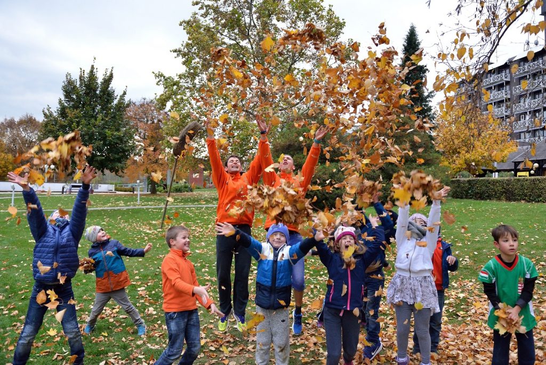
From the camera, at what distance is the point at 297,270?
466 centimetres

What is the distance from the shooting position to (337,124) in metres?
4.63

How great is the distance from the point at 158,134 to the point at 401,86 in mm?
35698

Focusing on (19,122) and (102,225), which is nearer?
(102,225)

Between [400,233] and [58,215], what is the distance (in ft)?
12.1

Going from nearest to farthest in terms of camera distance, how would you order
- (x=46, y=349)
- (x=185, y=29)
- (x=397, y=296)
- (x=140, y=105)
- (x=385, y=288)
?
(x=397, y=296), (x=46, y=349), (x=385, y=288), (x=185, y=29), (x=140, y=105)

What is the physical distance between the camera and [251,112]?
7.04 metres

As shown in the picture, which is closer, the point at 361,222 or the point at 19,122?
the point at 361,222

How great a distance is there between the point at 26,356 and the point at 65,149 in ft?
7.15

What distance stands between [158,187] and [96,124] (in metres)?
14.7

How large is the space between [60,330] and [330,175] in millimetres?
11457

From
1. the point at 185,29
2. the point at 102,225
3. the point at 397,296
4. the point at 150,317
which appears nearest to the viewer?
the point at 397,296

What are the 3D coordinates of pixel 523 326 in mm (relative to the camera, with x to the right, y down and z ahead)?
(2242, 1284, 3361)

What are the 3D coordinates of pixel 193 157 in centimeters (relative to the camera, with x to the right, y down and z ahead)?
(-508, -158, 2395)

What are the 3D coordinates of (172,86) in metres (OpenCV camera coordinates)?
(-5.77, -5.52, 21.58)

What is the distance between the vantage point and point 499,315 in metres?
3.34

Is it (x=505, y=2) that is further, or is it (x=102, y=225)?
(x=102, y=225)

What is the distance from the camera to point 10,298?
6496 millimetres

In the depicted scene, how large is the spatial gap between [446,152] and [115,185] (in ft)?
111

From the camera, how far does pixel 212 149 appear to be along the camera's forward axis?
4590mm

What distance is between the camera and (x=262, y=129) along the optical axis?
4.64 metres

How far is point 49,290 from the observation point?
3.79m

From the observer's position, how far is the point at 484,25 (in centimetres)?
486
